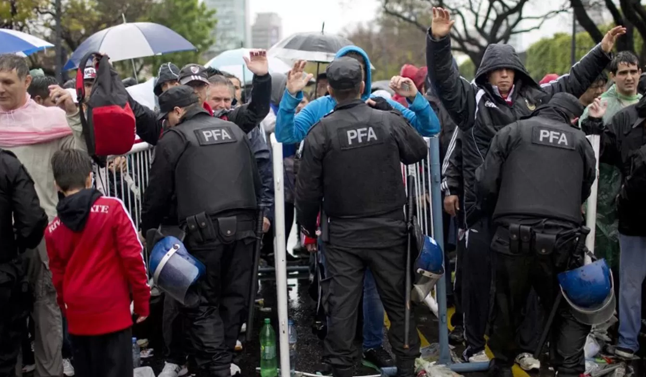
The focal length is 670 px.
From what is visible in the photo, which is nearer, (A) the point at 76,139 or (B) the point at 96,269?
(B) the point at 96,269

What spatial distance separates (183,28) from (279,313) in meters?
33.1

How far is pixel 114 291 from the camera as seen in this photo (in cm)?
382

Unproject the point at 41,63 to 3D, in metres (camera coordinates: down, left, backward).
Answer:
(-4.37, 9.84, -23.48)

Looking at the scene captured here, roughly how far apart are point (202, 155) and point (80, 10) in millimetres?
20136

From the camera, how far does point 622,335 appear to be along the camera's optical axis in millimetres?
5082

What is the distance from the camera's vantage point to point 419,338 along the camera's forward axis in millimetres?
4503

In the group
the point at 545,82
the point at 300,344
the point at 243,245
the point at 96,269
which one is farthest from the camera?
the point at 545,82

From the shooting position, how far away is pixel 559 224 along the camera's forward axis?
4123 millimetres

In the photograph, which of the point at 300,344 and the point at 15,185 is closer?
the point at 15,185

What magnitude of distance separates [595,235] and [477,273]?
136 cm

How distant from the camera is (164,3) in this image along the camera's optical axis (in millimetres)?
34718

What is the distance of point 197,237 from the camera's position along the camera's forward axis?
428 cm

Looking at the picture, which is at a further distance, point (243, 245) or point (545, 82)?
point (545, 82)

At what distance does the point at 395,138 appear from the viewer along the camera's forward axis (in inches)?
170

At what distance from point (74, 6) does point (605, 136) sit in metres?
20.3

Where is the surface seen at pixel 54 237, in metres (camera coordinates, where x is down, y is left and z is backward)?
(0.28, 1.53, -3.81)

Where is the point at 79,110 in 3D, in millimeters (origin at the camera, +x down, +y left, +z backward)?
(-543, 1691, -4649)

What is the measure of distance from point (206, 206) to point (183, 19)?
110 ft

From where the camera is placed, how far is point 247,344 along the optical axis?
5631 millimetres

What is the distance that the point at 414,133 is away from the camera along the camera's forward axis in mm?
4373

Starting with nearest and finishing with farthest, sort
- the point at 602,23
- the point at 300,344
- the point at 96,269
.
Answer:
the point at 96,269, the point at 300,344, the point at 602,23

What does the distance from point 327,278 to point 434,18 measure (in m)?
1.98
